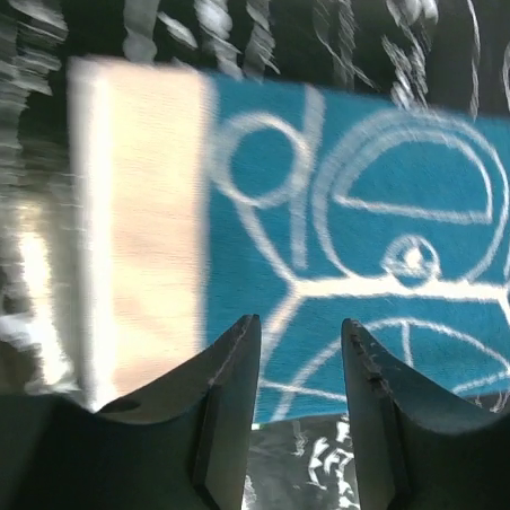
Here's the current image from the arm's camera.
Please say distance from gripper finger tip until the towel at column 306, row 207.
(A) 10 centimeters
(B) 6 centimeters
(A) 10 centimeters
